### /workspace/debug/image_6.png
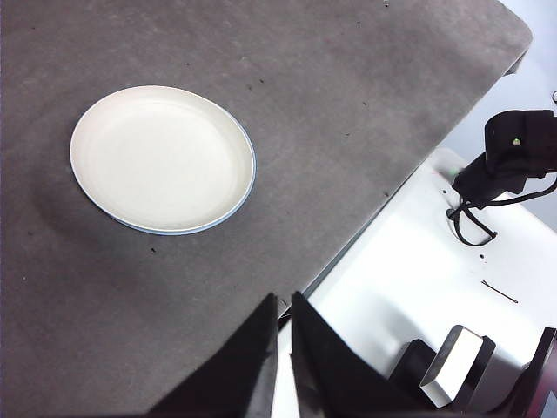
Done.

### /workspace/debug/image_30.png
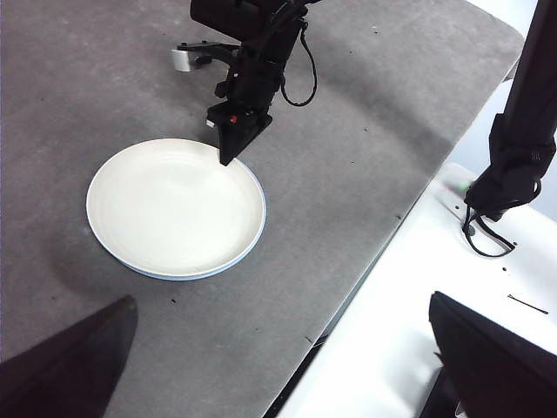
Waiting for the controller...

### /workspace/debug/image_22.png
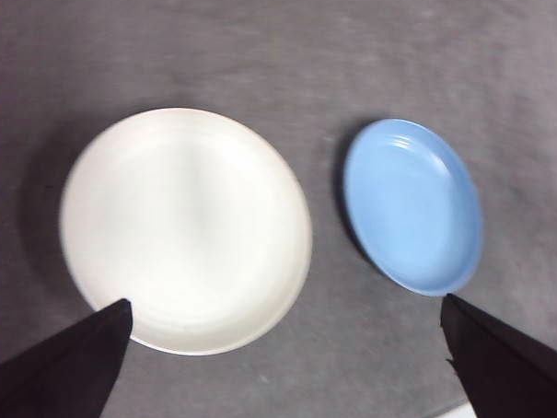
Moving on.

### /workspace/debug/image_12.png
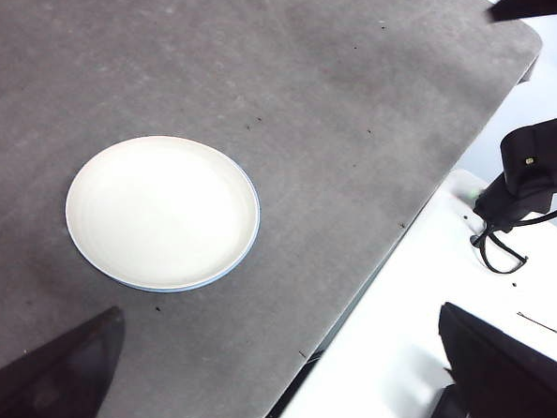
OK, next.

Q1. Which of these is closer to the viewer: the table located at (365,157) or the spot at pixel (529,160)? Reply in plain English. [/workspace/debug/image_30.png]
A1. Of the table located at (365,157) and the spot at pixel (529,160), the lower depth value goes to the spot at pixel (529,160).

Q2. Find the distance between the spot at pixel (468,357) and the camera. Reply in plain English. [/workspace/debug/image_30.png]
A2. The camera is separated from the spot at pixel (468,357) by 9.8 centimeters.

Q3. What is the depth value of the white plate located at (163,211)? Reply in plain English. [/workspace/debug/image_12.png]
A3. The white plate located at (163,211) appears at a camera distance of 50.4 centimeters.

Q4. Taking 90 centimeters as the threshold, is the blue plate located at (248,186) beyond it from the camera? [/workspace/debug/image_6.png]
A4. Nope

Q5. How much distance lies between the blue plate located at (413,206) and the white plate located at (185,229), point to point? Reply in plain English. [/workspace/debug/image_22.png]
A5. Measured point to point, the blue plate located at (413,206) and the white plate located at (185,229) are 26.9 centimeters apart.

